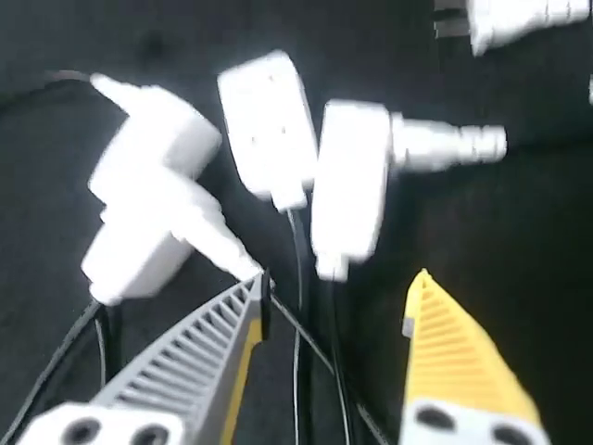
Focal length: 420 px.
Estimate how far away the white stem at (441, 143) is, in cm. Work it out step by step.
True size: about 3.8 cm
Edge pixels: (390, 141), (506, 146)
Apparent size = sqrt((506 - 390)^2 + (146 - 141)^2) = 116 px
Distance from the camera = focal length * true size / apparent size = 420 * 3.8 / 116 = 13.8 cm
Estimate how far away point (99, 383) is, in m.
0.172
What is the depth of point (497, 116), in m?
0.149
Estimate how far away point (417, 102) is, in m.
0.158
